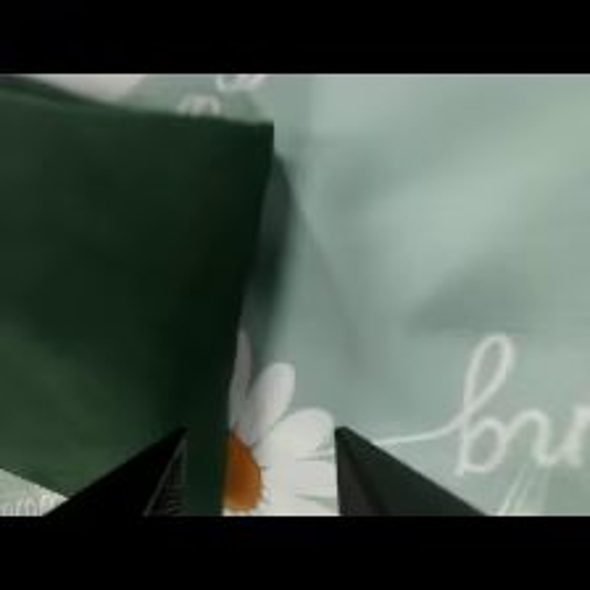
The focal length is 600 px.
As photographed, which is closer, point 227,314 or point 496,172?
point 496,172

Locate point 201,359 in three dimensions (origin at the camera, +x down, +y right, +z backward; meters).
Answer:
(0.011, -0.019, -0.214)

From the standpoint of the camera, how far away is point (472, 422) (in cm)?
17.2

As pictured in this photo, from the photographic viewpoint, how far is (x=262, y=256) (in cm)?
19.7

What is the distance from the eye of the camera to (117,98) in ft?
0.685

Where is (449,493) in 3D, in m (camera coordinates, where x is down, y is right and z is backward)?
(0.040, 0.046, -0.144)

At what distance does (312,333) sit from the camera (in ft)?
0.642

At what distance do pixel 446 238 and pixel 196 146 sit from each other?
0.081 m

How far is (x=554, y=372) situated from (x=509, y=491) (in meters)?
0.040

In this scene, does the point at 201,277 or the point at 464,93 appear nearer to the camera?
the point at 464,93

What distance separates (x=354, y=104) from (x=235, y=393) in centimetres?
11.3

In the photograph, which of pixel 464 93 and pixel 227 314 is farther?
pixel 227 314

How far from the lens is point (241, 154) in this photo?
0.602ft

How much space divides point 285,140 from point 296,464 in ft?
0.374

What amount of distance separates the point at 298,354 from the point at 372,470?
54 millimetres

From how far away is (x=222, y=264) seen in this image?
0.657 ft

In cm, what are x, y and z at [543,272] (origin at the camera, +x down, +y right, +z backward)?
(-1.3, 7.0, -14.7)

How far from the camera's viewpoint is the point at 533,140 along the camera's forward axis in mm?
139

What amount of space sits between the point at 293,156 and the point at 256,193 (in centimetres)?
1.7

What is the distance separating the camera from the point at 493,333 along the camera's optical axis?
159 mm

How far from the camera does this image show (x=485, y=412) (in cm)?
16.8
